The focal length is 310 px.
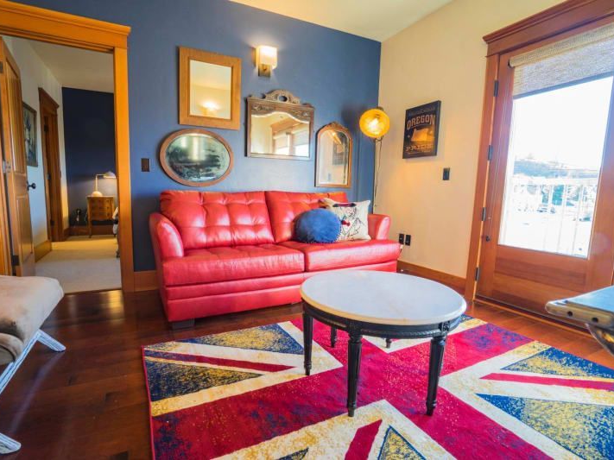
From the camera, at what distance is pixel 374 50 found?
13.1ft

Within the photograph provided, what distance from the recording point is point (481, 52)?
2933 mm

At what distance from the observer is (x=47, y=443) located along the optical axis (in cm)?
111

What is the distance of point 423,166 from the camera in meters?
3.54

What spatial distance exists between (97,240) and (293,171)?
4104 mm

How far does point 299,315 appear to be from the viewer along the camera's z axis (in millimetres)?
2392

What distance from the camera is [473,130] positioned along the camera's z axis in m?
3.01

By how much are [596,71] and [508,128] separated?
616mm

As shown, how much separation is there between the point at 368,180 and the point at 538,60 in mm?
2033

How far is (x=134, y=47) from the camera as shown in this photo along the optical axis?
2.70 metres

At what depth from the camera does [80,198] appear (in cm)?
598

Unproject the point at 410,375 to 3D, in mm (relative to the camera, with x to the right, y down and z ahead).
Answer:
(523, 741, 1625)

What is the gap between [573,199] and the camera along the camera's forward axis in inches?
94.2

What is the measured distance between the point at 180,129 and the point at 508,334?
3.16 m

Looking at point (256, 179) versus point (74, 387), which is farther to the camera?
point (256, 179)

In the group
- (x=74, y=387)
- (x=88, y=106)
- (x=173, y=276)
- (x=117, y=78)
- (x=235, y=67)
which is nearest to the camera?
(x=74, y=387)

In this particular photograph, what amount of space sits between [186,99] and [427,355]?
9.51ft

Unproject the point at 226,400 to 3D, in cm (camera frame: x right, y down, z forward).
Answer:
(-36, 75, 137)

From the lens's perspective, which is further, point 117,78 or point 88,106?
point 88,106

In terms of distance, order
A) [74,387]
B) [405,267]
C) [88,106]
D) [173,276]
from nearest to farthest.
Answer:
[74,387]
[173,276]
[405,267]
[88,106]

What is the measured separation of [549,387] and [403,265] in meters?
2.27

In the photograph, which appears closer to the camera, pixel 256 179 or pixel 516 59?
pixel 516 59

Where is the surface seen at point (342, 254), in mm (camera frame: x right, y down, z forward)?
(298, 207, 2716)
